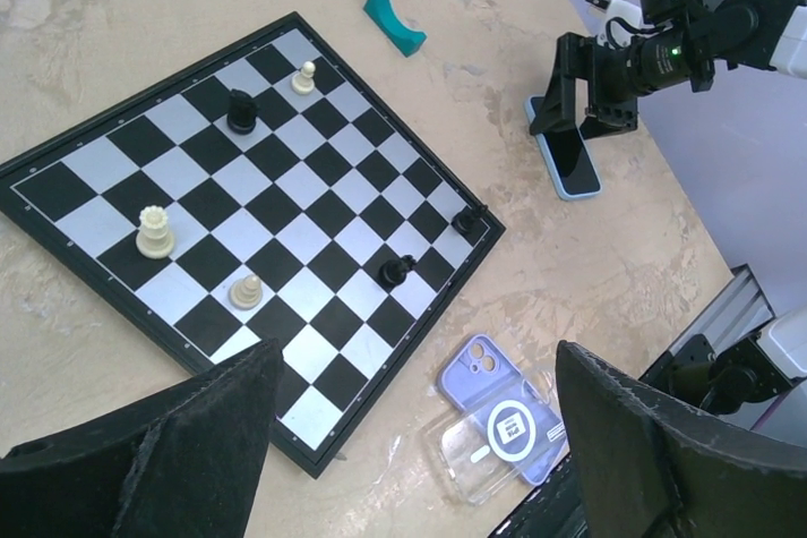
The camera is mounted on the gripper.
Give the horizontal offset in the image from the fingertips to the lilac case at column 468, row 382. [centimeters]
3.2 right

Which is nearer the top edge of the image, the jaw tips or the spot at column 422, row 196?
the spot at column 422, row 196

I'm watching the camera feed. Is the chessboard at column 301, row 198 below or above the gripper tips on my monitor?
above

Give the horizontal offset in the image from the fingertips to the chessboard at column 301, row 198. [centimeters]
11.8 left

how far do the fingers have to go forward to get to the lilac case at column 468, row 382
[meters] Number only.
0.157

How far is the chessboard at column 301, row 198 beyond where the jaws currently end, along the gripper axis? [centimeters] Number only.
25.5

